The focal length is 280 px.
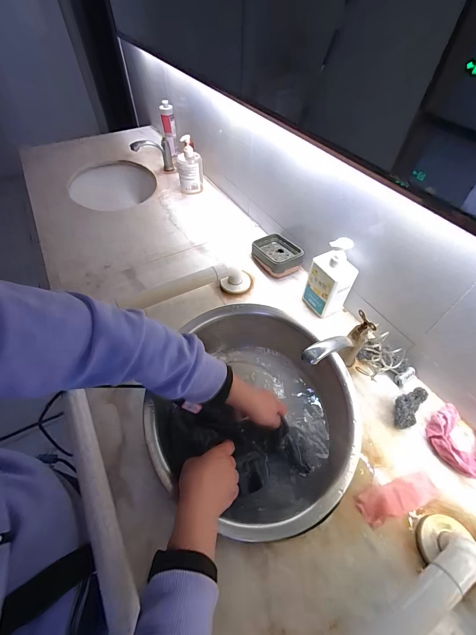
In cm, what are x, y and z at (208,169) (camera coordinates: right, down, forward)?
(-12.2, -61.0, 114.8)

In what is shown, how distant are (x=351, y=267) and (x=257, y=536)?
0.489 metres

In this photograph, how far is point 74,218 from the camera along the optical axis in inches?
35.58

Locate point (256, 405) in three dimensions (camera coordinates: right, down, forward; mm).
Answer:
(26, 130, 409)

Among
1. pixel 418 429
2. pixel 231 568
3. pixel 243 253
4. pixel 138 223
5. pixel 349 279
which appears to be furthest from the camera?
pixel 138 223

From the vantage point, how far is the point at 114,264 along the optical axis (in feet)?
2.504

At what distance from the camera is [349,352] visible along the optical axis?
52.7 cm

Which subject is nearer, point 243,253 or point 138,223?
point 243,253

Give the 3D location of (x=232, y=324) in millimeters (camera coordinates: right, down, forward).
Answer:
(-11, 14, 541)

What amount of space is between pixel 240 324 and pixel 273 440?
0.219 m

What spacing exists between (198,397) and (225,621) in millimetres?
284

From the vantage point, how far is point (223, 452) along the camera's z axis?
1.268 feet

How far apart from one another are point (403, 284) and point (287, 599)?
0.524m

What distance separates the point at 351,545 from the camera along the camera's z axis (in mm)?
402

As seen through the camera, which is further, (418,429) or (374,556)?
(418,429)

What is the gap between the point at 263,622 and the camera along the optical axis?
0.349 m

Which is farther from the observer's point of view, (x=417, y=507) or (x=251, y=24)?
(x=251, y=24)

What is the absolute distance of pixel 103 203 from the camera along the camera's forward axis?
45.00 inches

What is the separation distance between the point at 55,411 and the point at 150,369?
1.084 ft

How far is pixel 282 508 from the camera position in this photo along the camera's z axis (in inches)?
17.29

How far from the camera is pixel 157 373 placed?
1.064ft

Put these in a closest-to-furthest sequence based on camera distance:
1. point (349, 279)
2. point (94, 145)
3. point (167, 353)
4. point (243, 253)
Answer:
1. point (167, 353)
2. point (349, 279)
3. point (243, 253)
4. point (94, 145)

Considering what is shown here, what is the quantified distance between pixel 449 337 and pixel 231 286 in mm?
478
